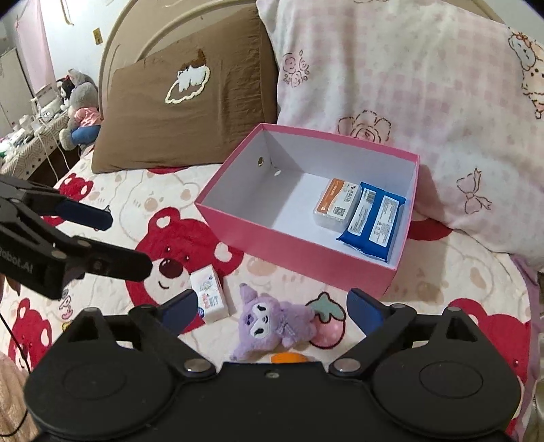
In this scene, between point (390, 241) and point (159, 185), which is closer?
point (390, 241)

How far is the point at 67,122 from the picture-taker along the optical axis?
3.063 ft

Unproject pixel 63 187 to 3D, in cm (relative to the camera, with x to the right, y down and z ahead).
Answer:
(-75.3, -17.9, 68.7)

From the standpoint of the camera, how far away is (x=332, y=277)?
13.21 inches

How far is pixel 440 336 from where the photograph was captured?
62 millimetres

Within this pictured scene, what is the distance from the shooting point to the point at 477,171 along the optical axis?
0.934 feet

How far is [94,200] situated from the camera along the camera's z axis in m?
0.615

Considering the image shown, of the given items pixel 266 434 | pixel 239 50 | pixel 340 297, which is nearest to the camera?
pixel 266 434

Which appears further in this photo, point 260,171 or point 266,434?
point 260,171

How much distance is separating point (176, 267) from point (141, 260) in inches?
11.87

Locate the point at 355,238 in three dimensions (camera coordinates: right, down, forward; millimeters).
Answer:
(130, 2, 373)

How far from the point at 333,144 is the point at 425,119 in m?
0.164

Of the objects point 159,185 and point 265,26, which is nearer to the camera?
point 265,26

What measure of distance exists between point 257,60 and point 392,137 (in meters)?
0.300

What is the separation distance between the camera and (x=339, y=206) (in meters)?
0.394

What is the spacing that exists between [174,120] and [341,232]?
453 millimetres

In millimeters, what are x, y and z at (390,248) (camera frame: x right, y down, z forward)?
(187, 18, 362)

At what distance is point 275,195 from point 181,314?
1.279 feet

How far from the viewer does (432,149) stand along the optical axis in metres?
0.329

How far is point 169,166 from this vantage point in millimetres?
592

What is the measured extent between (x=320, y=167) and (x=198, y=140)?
278 mm

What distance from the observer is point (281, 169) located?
51.3 cm

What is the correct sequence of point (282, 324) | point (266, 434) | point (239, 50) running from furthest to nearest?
point (239, 50)
point (282, 324)
point (266, 434)
